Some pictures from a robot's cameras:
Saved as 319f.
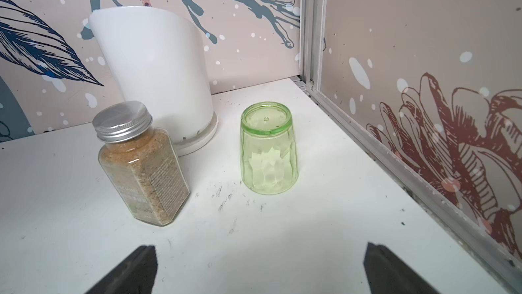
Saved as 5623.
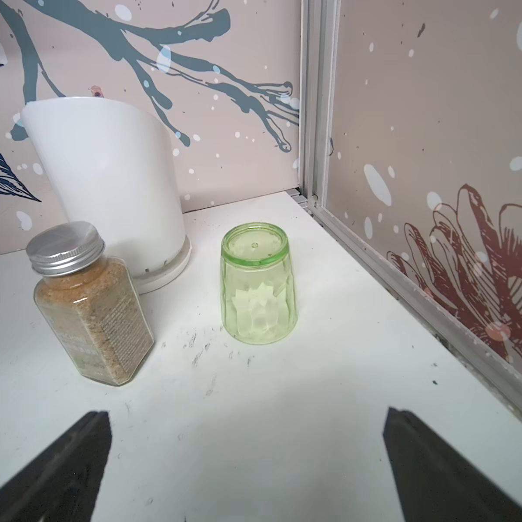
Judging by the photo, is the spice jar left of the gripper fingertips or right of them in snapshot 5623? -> left
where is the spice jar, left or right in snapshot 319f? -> left
